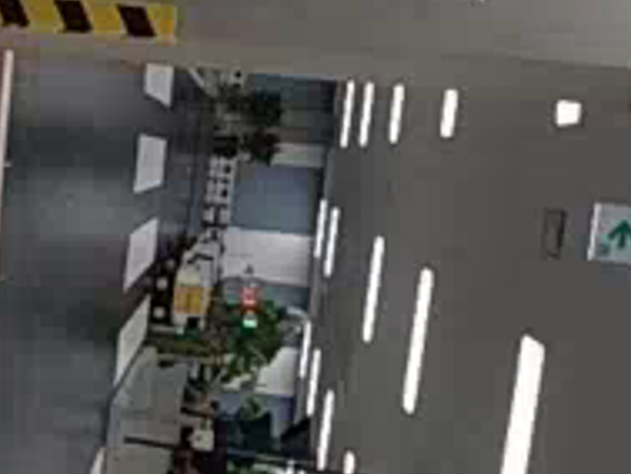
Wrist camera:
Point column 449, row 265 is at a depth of 20.3 ft.
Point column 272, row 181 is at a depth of 43.3 ft.
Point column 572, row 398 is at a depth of 12.7 ft.
